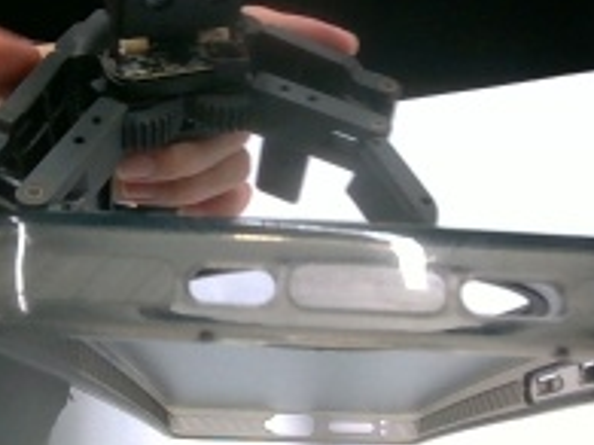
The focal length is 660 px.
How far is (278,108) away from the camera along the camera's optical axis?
0.709 ft

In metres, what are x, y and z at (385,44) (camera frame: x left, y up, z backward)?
(-0.160, 0.324, -1.218)

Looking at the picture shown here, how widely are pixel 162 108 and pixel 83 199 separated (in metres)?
0.04

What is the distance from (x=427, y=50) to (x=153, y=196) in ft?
3.57

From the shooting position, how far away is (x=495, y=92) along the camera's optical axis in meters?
0.57

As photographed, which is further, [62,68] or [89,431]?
[89,431]

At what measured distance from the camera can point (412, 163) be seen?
0.48 metres

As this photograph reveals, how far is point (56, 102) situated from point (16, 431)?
0.471 feet

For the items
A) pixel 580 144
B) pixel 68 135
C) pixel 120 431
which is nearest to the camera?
pixel 68 135

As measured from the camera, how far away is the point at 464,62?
1.27m

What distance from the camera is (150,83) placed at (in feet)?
0.67

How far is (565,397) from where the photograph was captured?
8.7 cm

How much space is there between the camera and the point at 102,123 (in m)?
0.19

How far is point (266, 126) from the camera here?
0.723ft

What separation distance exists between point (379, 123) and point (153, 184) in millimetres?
85

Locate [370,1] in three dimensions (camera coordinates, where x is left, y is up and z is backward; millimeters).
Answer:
(-127, 387, -1171)

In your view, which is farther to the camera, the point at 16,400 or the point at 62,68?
the point at 62,68

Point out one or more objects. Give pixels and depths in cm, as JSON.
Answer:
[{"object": "case", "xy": [360, 306], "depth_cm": 5.8}]
